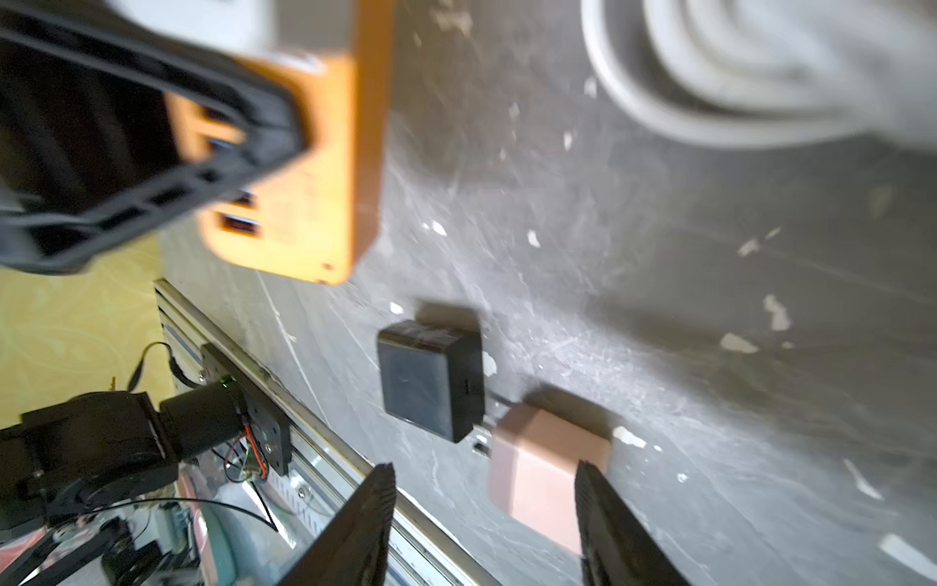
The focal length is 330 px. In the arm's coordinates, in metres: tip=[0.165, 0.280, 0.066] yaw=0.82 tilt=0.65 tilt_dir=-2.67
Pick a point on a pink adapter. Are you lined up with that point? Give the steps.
Pink adapter: at (542, 471)
Going straight down, the gripper lands at: (563, 385)
Offset right in the image ≈ 0.004 m
Offset up in the image ≈ -0.021 m
Image right, in the arm's axes = (cos(yaw), sin(yaw)) = (cos(0.82), sin(0.82)) = (0.682, 0.731)
Image up, in the arm's axes = (-sin(yaw), cos(yaw)) = (-0.731, 0.682)
Move = offset right × image right + offset up × image up = 0.004 × (0.682, 0.731) + (-0.021) × (-0.731, 0.682) = (0.018, -0.011) m
Goal = tip + move = (0.165, 0.280) + (0.018, -0.011) = (0.183, 0.269) m
Length of the move = √(0.018² + (-0.011)²) = 0.021 m
Lined up (within 0.02 m)? 0.021 ≥ 0.02, so no
